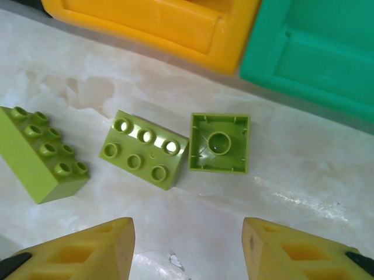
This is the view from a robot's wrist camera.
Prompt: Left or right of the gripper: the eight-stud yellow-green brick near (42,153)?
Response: My answer: left.

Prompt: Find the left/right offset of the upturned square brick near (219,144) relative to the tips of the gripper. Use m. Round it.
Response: Approximately 0.02 meters right.

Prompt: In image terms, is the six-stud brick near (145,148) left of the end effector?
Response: Yes

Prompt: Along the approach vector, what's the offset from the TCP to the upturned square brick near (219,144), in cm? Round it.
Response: 5 centimeters in the pointing direction.

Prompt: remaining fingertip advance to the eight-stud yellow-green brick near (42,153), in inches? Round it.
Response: Still 2 inches.

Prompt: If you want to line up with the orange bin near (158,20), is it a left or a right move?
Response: Left for the orange bin near (158,20).

